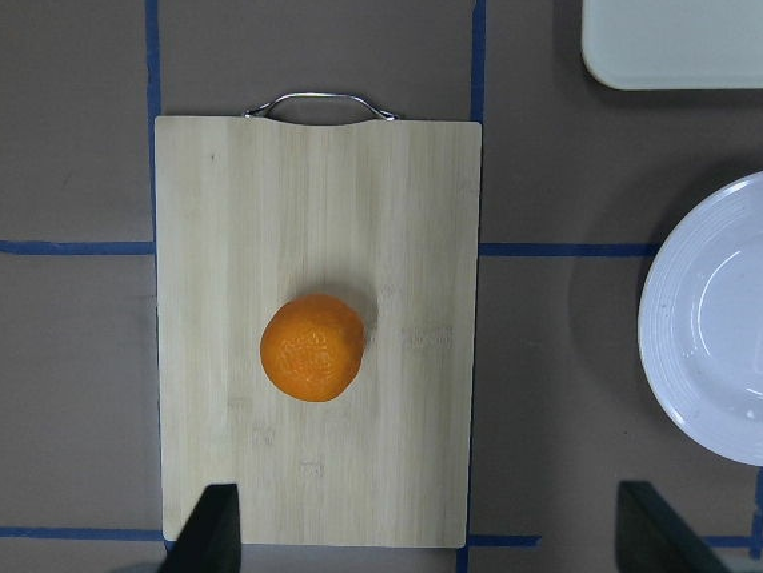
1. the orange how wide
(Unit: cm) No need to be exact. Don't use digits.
Seven centimetres.
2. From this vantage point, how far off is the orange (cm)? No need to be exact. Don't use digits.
Forty-one centimetres.
